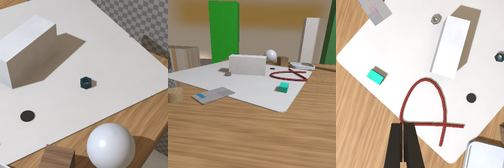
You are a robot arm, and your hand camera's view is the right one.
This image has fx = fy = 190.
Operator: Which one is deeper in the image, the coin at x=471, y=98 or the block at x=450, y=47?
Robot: The coin.
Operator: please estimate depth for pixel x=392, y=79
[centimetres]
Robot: Approximately 48.2 centimetres.
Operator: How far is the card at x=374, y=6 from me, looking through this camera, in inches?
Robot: Approximately 18.3 inches.
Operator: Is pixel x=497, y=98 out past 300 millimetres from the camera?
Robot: Yep.
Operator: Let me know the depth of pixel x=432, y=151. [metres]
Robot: Approximately 0.501 metres.
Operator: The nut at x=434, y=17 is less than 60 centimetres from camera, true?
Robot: Yep.
